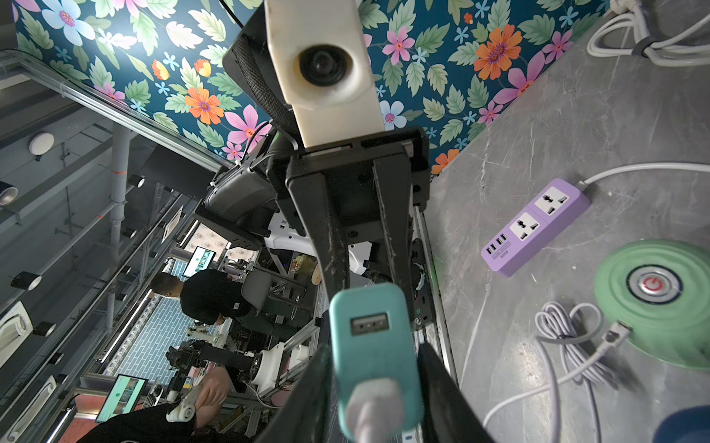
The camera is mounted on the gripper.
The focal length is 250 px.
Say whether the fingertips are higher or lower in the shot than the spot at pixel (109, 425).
In the shot, the fingertips appear higher than the spot at pixel (109, 425).

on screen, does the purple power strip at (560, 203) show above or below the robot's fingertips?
In the camera image, the purple power strip at (560, 203) is above the robot's fingertips.

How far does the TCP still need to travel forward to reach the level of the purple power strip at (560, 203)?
That'd be 26.3cm.

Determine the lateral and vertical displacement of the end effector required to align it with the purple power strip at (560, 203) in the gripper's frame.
The gripper should go 27.3cm to the right and 5.6cm down.

